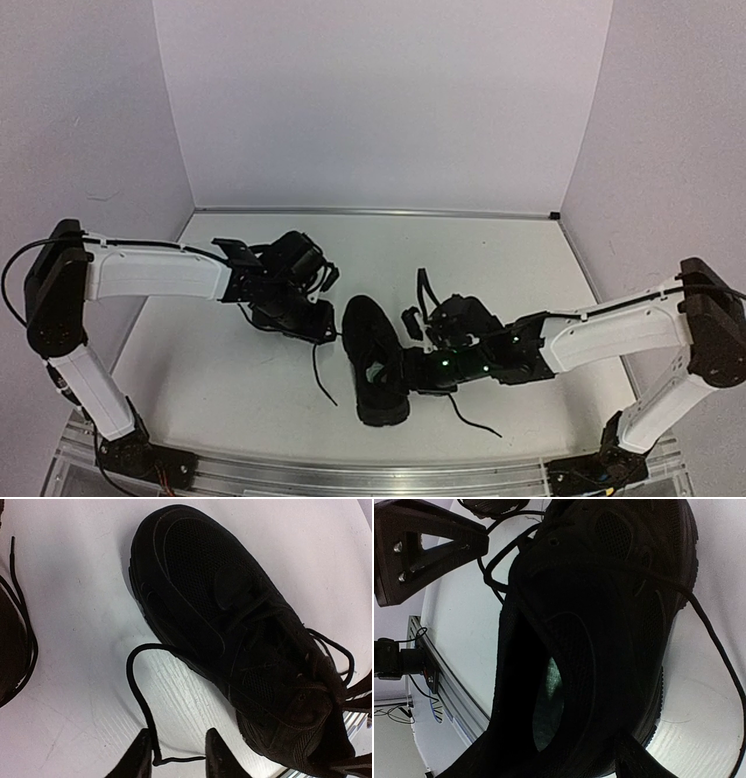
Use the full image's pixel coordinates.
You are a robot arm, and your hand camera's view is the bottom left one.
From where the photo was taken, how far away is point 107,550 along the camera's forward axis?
6.11 inches

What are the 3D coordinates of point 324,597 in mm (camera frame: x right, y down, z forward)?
(206, -54, 230)

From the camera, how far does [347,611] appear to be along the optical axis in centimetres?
25.1

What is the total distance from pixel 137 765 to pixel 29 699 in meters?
0.145

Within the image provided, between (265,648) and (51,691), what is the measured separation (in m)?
0.173

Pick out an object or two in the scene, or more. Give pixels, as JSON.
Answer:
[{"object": "curled lace", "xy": [139, 697]}]

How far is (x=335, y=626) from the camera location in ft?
0.784

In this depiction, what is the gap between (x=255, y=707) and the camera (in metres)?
0.108

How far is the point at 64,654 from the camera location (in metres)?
0.148

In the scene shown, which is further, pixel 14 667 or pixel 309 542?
pixel 309 542

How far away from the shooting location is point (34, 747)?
13.7 cm

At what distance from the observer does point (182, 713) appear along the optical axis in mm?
177

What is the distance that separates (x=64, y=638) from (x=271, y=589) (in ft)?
0.537

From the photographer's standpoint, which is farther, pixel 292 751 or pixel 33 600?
pixel 33 600

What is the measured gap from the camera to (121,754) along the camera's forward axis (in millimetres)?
162

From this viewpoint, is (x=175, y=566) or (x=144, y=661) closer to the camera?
(x=175, y=566)

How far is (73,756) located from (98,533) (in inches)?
8.33

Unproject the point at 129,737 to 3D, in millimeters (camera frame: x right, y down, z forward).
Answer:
(-48, 96, 164)
